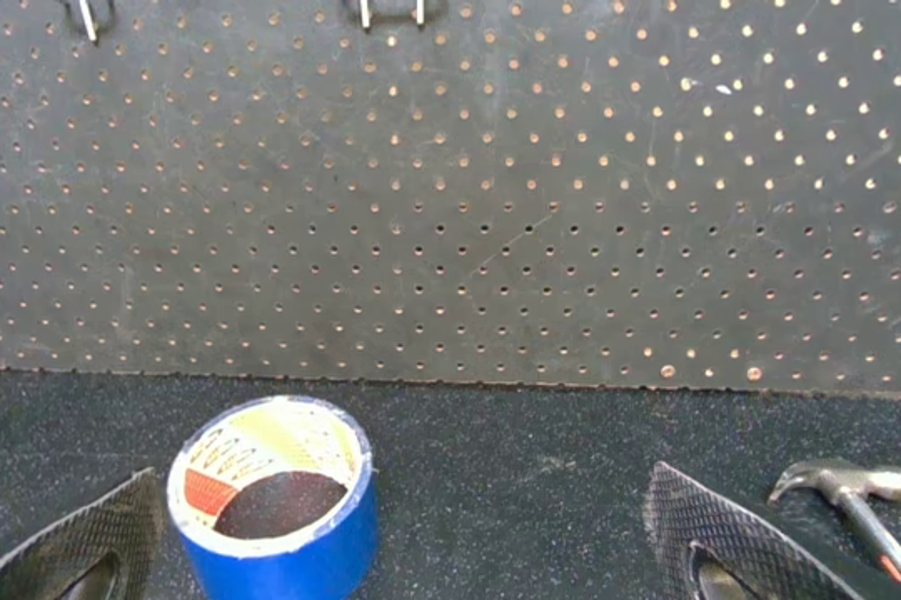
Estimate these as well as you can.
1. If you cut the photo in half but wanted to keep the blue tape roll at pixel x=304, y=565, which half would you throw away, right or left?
Right
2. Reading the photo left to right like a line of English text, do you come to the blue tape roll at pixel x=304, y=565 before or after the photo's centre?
Before
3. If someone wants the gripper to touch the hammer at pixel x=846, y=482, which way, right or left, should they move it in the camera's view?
Right
